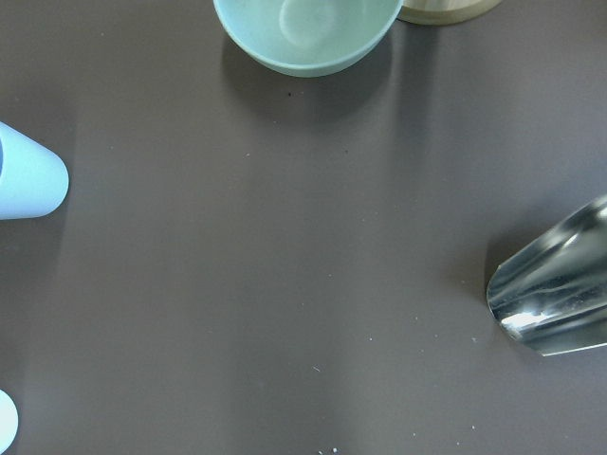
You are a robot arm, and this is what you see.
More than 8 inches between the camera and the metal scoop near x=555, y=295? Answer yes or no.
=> Yes.
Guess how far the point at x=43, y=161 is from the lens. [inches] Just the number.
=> 12.8
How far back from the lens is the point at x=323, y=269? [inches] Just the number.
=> 13.1
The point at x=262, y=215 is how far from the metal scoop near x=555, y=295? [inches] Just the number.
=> 8.5
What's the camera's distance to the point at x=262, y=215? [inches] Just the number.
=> 13.5
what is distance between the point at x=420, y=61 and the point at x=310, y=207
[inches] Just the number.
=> 5.6
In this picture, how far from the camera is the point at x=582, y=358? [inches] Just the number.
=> 12.2
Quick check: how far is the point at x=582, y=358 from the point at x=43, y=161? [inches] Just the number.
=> 16.4
